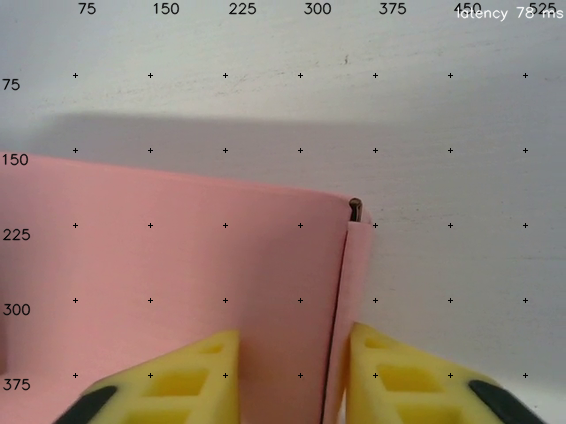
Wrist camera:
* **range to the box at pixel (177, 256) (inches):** 5.2
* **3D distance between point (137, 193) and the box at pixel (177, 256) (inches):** 1.3
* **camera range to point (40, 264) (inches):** 6.2
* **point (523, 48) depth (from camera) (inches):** 4.4
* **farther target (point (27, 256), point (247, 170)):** point (27, 256)
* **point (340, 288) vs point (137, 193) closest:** point (340, 288)
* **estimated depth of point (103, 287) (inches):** 5.7
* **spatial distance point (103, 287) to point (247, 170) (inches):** 3.1
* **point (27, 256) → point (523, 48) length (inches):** 8.6
